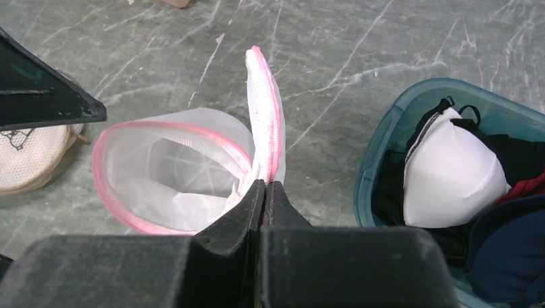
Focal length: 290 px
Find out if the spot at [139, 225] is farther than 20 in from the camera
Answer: no
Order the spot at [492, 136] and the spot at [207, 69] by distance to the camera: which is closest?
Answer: the spot at [492, 136]
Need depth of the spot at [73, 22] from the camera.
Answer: roughly 19.6 in
